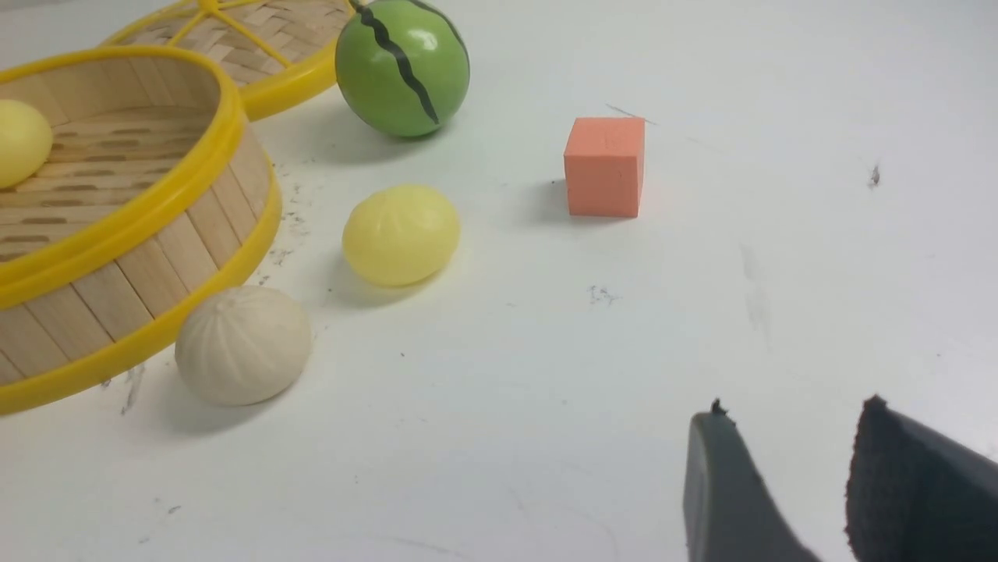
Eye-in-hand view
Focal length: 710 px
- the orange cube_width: 3.6 centimeters.
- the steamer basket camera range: 29.6 centimeters.
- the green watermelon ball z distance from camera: 36.7 centimeters.
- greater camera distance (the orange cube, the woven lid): The woven lid.
